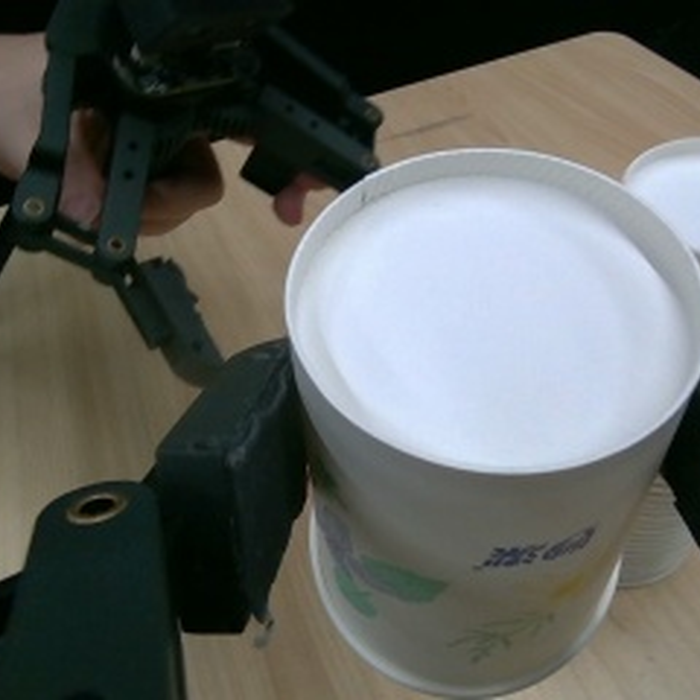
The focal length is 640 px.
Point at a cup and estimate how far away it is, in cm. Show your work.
Location: (497, 298)
Edges: (311, 440), (685, 401)
Span in pixels = sqrt((685 - 311)^2 + (440 - 401)^2) = 376 px
True span: about 4.6 cm
Distance from the camera = focal length * true span / span in pixels = 640 * 4.6 / 376 = 7.8 cm
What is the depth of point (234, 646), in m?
0.27
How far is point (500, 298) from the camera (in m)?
0.08
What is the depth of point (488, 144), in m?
0.51
